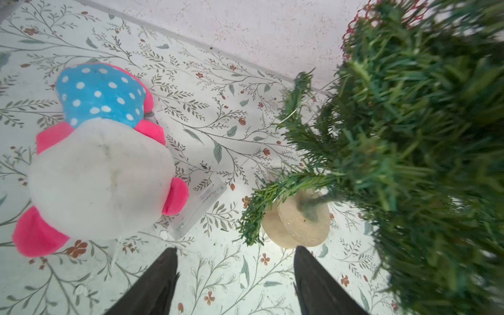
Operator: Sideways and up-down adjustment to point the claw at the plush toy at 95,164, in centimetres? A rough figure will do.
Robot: Just 12 cm to the left and 1 cm up.
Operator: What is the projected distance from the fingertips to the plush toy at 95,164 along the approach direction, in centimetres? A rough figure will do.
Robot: 7 cm from the fingertips.
